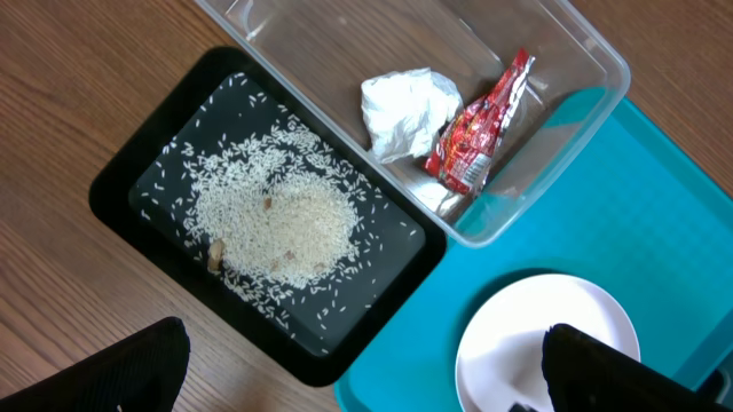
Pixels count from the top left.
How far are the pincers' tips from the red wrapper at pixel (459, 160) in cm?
26.8 centimeters.
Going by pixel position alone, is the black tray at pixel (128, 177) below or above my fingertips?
Above.
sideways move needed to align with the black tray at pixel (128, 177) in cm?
21.8 centimeters left.
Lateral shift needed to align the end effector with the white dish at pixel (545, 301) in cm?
17.9 centimeters right.
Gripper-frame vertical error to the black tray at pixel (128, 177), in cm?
5.2 centimeters down.
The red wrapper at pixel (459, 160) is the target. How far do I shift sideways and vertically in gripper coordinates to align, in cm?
8.3 centimeters right, 3.9 centimeters down.
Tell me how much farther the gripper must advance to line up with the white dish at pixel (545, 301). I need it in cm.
22.3 centimeters.
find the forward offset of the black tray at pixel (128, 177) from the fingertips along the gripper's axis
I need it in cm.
24.3 centimeters.
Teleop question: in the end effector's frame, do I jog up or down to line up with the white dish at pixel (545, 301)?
Down.
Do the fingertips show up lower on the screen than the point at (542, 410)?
No.
